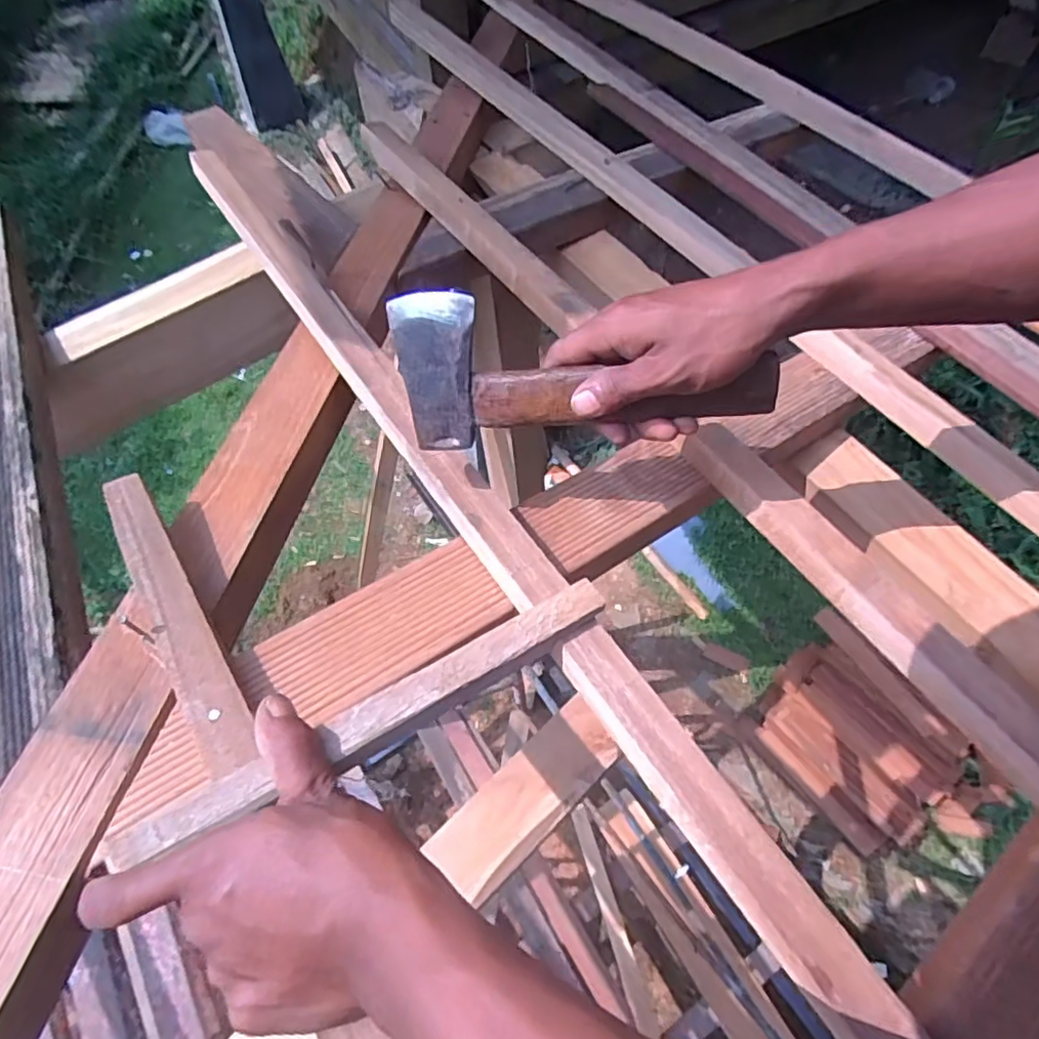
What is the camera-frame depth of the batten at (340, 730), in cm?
34.8
